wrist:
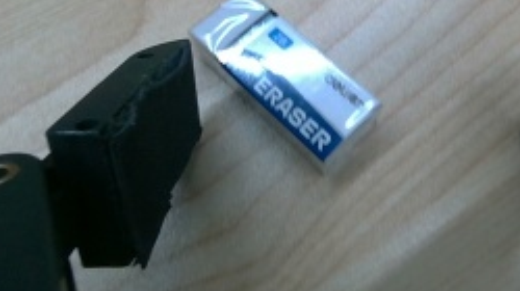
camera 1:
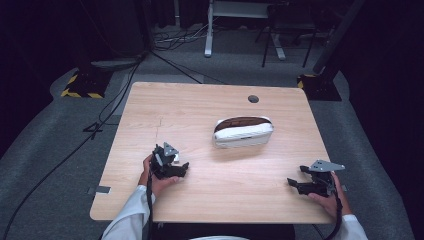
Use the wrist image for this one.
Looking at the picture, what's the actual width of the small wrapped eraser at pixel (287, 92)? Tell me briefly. Measured across, the small wrapped eraser at pixel (287, 92) comes to 0.7 inches.
